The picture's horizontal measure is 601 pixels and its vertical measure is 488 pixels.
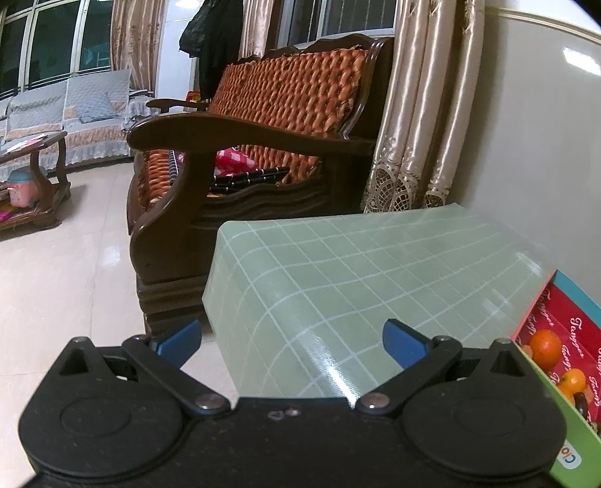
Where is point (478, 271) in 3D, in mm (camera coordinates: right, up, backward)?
(247, -24, -319)

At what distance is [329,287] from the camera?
249mm

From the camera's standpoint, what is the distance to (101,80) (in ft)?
6.48

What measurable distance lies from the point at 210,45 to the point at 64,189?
1.41 metres

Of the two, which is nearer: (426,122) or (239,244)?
(239,244)

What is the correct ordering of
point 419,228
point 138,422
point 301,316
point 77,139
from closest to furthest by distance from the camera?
point 138,422, point 301,316, point 419,228, point 77,139

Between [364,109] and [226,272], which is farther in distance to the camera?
[364,109]

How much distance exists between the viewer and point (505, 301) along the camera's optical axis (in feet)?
0.88

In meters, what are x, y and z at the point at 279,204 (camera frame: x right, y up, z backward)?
(-0.040, 0.122, -0.691)

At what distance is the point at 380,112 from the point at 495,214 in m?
0.39

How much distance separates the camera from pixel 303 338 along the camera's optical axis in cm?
19.9

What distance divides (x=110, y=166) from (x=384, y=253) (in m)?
2.51

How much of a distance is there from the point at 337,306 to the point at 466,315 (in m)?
0.14

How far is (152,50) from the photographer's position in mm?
2134

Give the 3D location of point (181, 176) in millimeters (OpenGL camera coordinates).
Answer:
(-235, 158, -529)

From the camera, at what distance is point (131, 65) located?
2.16 m

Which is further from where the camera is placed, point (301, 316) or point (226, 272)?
point (226, 272)

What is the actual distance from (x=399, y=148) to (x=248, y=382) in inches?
21.91

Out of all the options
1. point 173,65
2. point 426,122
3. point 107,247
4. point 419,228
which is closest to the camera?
point 419,228

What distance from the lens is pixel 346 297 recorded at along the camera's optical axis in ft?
0.79

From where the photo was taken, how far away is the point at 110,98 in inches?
79.61

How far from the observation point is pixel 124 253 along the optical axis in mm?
1025

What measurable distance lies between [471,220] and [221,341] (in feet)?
1.68
